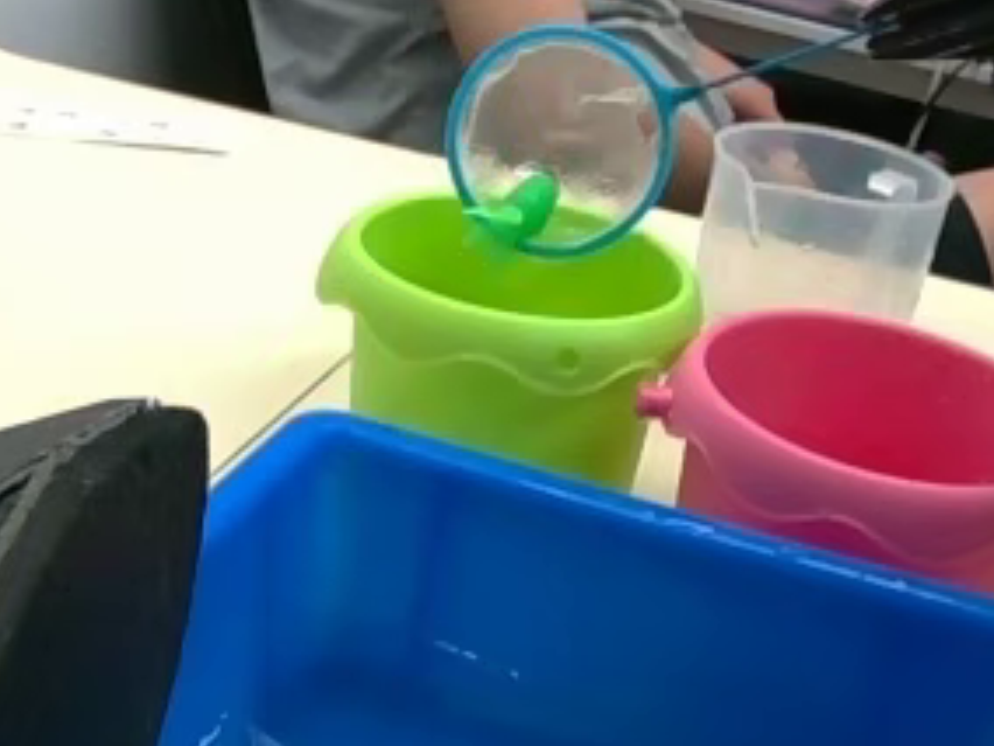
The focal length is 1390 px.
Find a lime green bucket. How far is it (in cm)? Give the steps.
Position in the image: (502, 351)
Edge pixels: (318, 276), (659, 370)
Apparent span = sqrt((659 - 318)^2 + (370 - 276)^2) = 354 px
True span ≈ 10.2 cm
Distance from the camera = focal length * true span / apparent span = 1390 * 10.2 / 354 = 40.1 cm
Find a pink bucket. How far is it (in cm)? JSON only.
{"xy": [960, 446], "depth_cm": 41.2}
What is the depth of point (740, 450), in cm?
34.4
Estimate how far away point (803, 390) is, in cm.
42.7
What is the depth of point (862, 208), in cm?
46.5
